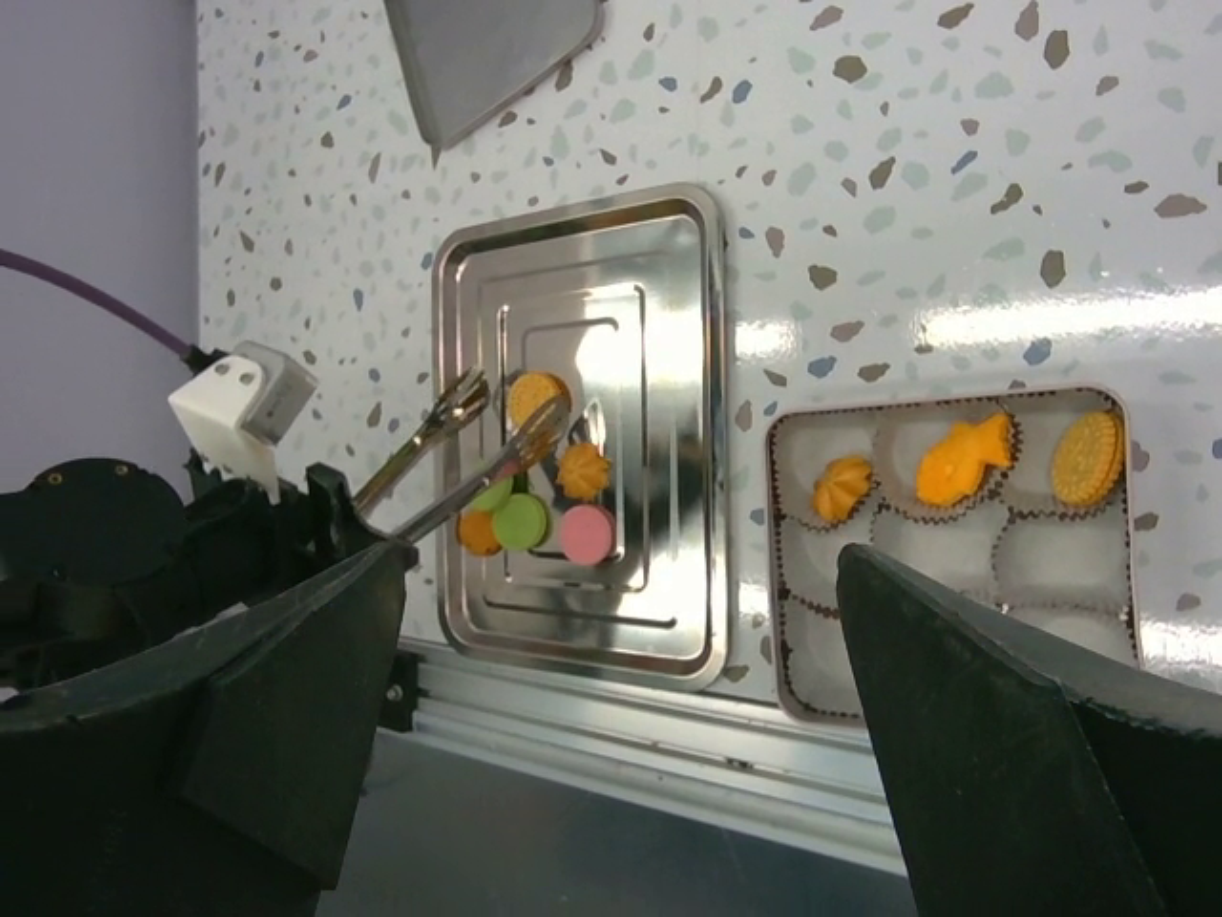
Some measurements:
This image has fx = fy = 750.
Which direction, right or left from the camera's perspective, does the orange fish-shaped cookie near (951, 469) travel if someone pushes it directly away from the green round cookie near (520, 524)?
Right.
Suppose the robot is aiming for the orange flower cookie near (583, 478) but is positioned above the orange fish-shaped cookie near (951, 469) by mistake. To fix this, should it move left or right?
Left.
